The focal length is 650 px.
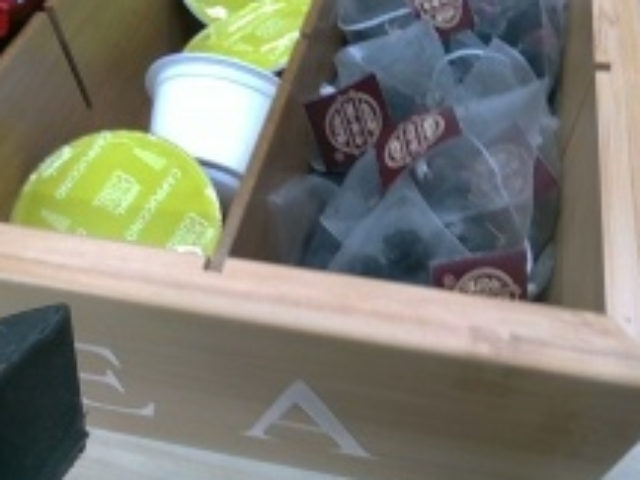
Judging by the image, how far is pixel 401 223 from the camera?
13.4 centimetres

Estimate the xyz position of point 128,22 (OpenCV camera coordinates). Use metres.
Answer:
(-0.061, -0.069, 0.210)

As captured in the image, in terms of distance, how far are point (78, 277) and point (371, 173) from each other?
0.065 metres

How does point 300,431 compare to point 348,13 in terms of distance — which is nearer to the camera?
point 300,431

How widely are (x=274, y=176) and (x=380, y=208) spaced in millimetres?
24

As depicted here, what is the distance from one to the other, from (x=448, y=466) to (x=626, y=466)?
0.055 m

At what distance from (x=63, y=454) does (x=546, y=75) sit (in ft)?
0.520

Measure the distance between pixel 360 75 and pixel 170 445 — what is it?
109 mm

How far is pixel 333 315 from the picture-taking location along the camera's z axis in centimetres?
10.8

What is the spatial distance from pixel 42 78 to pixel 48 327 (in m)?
0.115

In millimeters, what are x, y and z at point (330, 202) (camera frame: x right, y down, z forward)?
(3, -8, 150)

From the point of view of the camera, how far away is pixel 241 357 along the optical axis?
120 millimetres

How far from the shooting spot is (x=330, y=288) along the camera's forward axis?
0.365 ft

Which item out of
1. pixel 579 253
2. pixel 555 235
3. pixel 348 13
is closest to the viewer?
pixel 579 253

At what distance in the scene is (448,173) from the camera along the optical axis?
0.132 metres

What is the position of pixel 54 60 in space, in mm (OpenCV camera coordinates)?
(-70, -47, 175)

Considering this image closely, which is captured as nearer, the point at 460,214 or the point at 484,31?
the point at 460,214

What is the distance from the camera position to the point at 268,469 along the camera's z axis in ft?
0.541

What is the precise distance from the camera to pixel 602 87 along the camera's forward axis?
0.142 metres

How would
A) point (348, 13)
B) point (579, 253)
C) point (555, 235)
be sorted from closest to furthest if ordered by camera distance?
point (579, 253) < point (555, 235) < point (348, 13)

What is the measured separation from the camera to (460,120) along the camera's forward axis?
0.442ft

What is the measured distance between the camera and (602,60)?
5.83 inches

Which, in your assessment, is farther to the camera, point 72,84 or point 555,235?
point 72,84
